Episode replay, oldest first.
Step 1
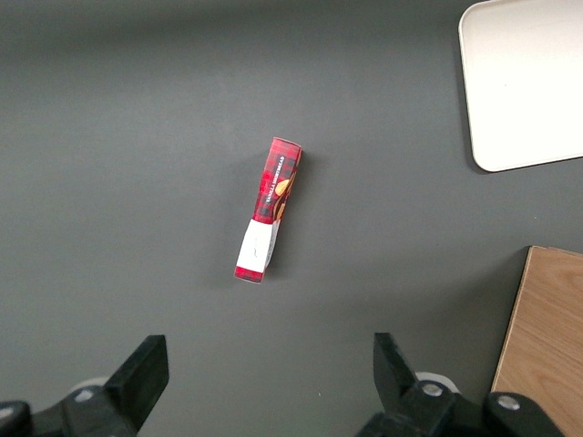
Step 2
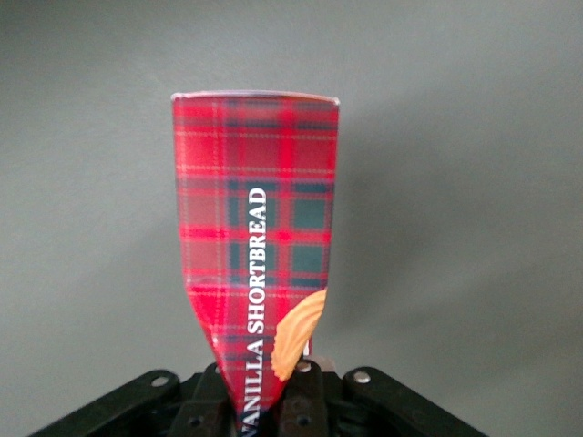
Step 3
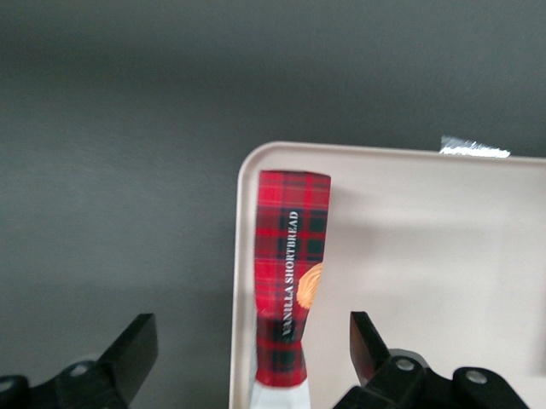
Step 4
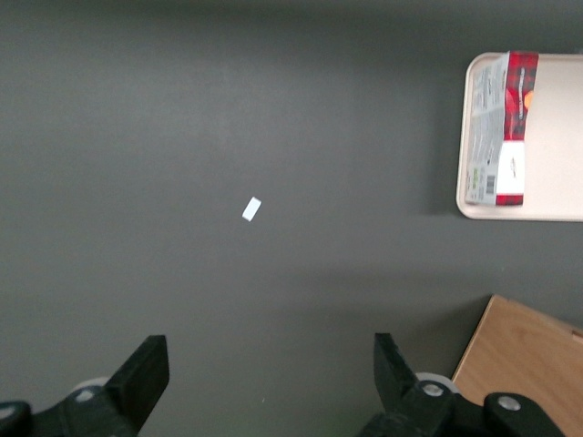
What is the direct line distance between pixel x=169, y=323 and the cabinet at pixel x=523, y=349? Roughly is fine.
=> around 569 mm
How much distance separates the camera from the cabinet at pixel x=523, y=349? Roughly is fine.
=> around 510 mm
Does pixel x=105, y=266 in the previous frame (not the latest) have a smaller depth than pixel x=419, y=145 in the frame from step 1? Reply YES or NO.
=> YES
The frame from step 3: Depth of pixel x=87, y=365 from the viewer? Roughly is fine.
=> around 106 mm
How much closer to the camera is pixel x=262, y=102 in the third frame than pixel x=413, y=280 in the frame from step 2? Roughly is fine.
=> 85 mm
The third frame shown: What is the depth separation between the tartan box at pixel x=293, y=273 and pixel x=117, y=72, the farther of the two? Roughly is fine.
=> around 90 mm
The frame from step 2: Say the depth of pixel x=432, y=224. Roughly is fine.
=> around 350 mm
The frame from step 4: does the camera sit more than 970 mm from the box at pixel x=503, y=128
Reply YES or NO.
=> NO
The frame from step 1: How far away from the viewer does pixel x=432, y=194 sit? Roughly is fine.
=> around 599 mm
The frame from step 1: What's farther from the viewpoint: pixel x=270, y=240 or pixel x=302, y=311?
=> pixel x=302, y=311
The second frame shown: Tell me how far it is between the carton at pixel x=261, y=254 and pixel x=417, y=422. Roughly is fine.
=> around 58 mm
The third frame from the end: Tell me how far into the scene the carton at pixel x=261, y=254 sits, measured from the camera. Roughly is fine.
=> around 88 mm
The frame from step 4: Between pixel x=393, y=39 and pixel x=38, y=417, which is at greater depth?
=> pixel x=393, y=39
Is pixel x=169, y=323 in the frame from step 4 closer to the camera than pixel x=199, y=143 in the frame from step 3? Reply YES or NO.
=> NO
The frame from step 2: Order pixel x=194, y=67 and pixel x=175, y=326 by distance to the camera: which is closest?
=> pixel x=194, y=67
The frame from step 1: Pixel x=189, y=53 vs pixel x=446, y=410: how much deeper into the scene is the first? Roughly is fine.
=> around 483 mm
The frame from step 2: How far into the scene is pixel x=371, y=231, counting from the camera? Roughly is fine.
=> around 351 mm
